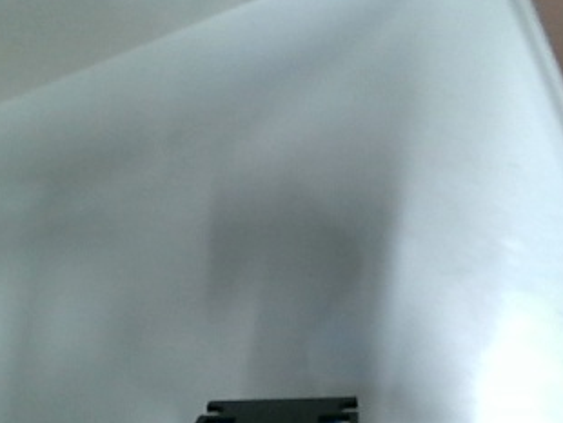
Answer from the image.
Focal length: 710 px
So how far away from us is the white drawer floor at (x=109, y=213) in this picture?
The camera is 22.5 cm from the white drawer floor at (x=109, y=213).
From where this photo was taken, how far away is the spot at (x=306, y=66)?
Roughly 22.2 cm from the viewpoint.
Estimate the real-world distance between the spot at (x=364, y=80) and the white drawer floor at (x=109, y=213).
Around 8.9 cm.
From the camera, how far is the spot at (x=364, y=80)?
Depth: 22.0 cm.
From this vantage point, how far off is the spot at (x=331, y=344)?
That's 21.3 cm.
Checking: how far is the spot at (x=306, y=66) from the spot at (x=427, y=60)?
3.7 cm or so.
